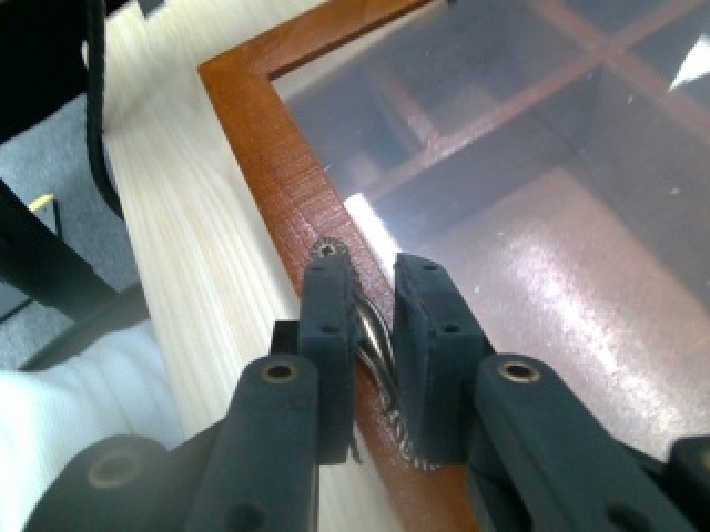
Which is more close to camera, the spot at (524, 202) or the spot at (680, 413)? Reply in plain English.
The spot at (680, 413) sits closer.
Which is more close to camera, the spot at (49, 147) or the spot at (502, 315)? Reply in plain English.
The spot at (502, 315) sits closer.
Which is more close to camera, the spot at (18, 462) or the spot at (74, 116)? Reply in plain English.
The spot at (18, 462) sits closer.
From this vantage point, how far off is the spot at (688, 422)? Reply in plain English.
The camera is 11.5 centimetres from the spot at (688, 422).
